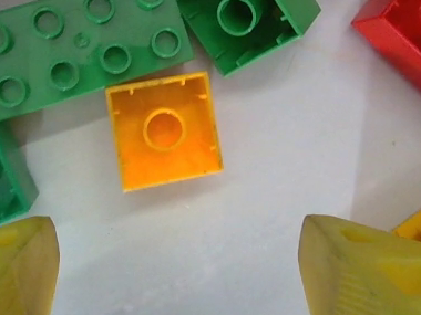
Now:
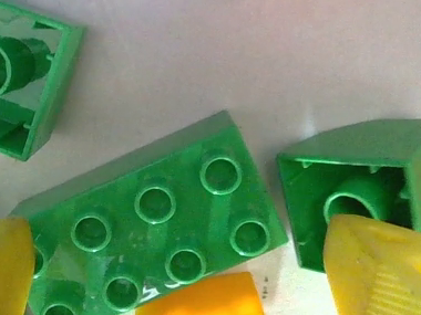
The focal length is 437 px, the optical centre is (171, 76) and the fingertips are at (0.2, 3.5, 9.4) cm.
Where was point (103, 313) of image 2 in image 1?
[52, 93]
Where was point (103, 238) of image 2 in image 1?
[56, 28]
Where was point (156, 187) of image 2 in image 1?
out of view
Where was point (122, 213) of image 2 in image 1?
[73, 11]
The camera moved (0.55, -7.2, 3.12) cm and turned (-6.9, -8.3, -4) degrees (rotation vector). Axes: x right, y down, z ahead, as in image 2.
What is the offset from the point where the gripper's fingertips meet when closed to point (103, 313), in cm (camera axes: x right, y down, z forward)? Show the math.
Match in image 1: (52, 93)
Lens distortion: small
Corrected for the turn = (52, 93) rotated by (6.9, 8.3, 4) degrees = (119, 35)
Shift in y = 35 − 313 = -278 px
Pixels from centre = 35 − 76 = -41 px
Depth = (focal length × move down − pixels from centre × move ahead) ÷ shift = (437 × (-7.2) − (-41) × 3.12) ÷ (-278) = (-3146.4 − (-127.92)) ÷ (-278) = -3018.48 ÷ (-278) = 10.9 cm
Right of the camera = (x − centre x) × depth ÷ focal length = (103 − 171) × 10.9 ÷ 437 = -1.7 cm
Down from the camera = (y − centre y) × depth ÷ focal length = (313 − 76) × 10.9 ÷ 437 = 5.9 cm
Offset = (right, down, depth) − fingertips = (-1.7, 5.9, 10.9) − (0.2, 3.5, 9.4) = (-1.9, 2.4, 1.5) cm
If I closed now, would that point be between the fingertips? no
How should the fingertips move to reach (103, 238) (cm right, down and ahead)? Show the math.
Match in image 1: (56, 28)
Lens distortion: small
Corrected for the turn = (56, 28) rotated by (6.9, 8.3, 4) degrees = (125, -30)
Shift in y = -30 − 238 = -268 px
Pixels from centre = -30 − 76 = -106 px
Depth = (focal length × move down − pixels from centre × move ahead) ÷ shift = (437 × (-7.2) − (-106) × 3.12) ÷ (-268) = (-3146.4 − (-330.72)) ÷ (-268) = -2815.68 ÷ (-268) = 10.5 cm
Right of the camera = (x − centre x) × depth ÷ focal length = (103 − 171) × 10.5 ÷ 437 = -1.6 cm
Down from the camera = (y − centre y) × depth ÷ focal length = (238 − 76) × 10.5 ÷ 437 = 3.9 cm
Offset = (right, down, depth) − fingertips = (-1.6, 3.9, 10.5) − (0.2, 3.5, 9.4) = (-1.8, 0.4, 1.1) cm
If I closed now, would that point be between the fingertips? maybe
